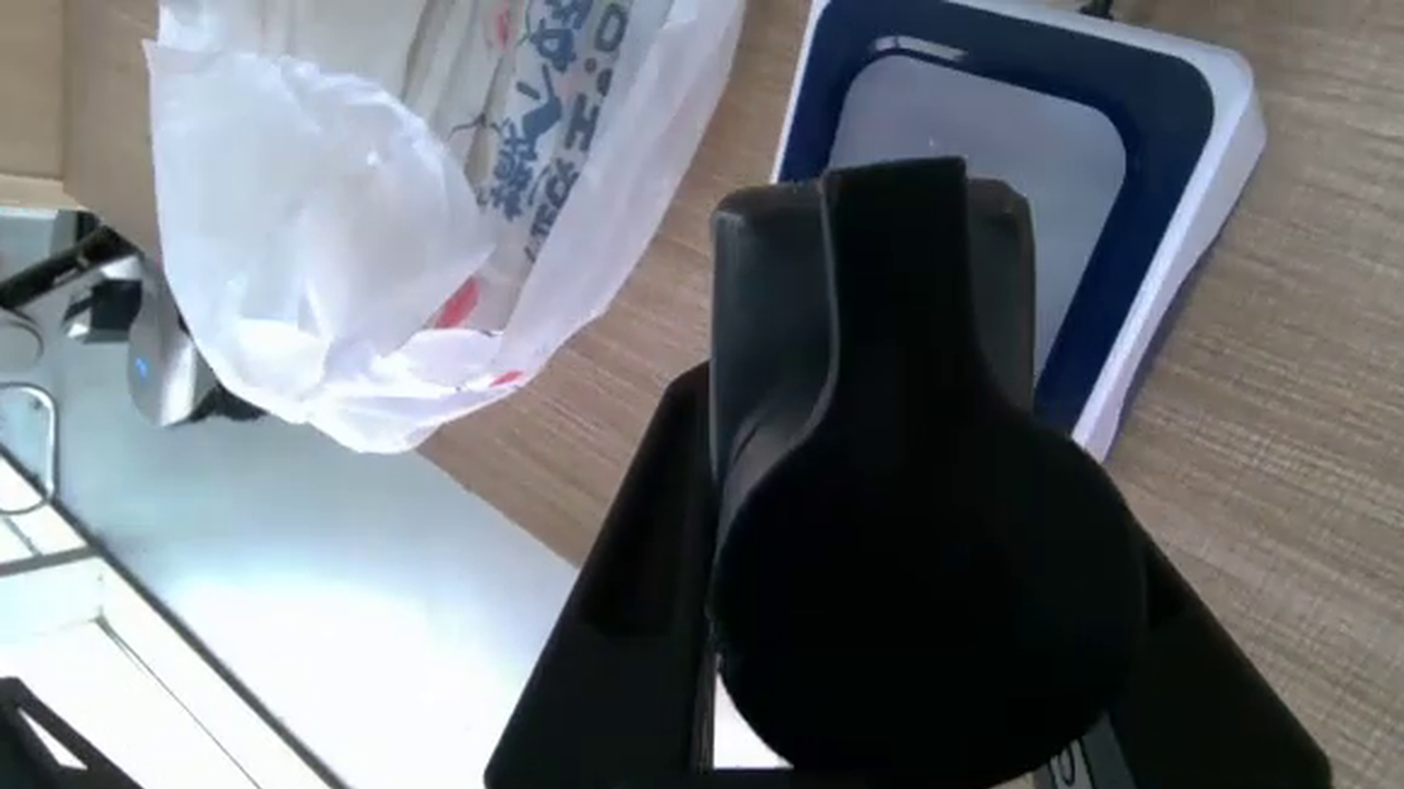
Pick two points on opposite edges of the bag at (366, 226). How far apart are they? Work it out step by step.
True span ≈ 16.5 cm
Edge pixels: (160, 226), (657, 226)
Span in the image = 657 − 160 = 497 px
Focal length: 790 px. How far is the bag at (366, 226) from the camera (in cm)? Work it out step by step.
Distance from the camera = focal length × true span / span in the image = 790 × 16.5 / 497 = 26.2 cm
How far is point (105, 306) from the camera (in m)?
1.544
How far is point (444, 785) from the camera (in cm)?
154.2
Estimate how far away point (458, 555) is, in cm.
146.6
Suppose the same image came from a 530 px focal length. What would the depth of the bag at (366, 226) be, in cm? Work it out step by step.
Distance from the camera = focal length × true span / span in the image = 530 × 16.5 / 497 = 17.6 cm
